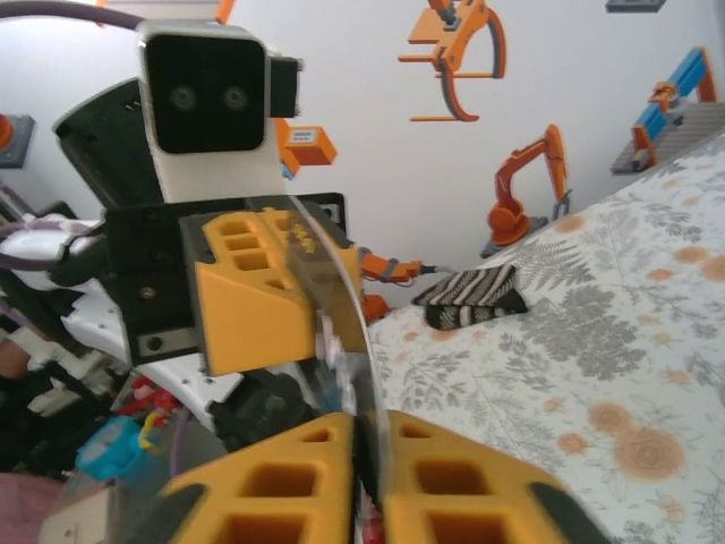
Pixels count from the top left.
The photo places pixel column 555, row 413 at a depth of 16.2 inches.
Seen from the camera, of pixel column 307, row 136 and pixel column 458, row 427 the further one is pixel column 307, row 136.
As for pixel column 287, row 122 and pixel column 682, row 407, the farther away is pixel column 287, row 122.
